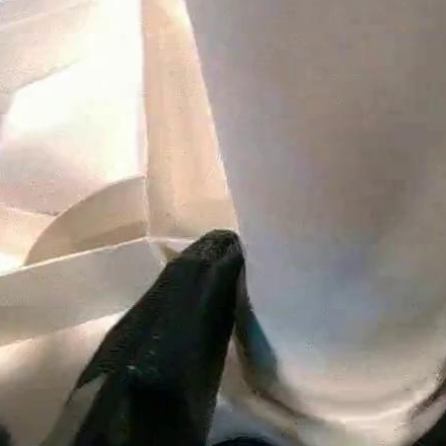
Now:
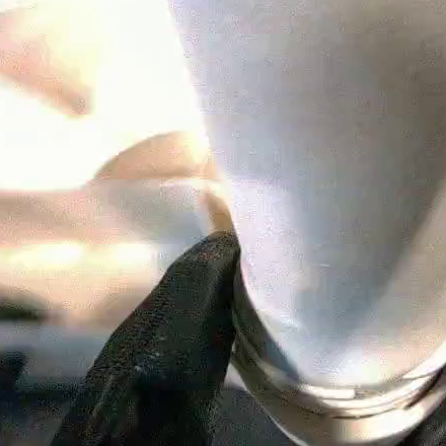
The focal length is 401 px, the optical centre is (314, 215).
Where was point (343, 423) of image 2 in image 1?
out of view
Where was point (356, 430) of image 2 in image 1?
out of view
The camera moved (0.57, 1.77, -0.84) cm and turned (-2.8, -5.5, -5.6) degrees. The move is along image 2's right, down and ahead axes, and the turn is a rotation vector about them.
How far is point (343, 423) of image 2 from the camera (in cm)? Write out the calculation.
Match in image 1: out of view, so can't triangulate
Depth by eye ≈ 8.4 cm
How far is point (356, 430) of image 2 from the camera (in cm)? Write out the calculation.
Match in image 1: out of view, so can't triangulate
Depth by eye ≈ 8.4 cm
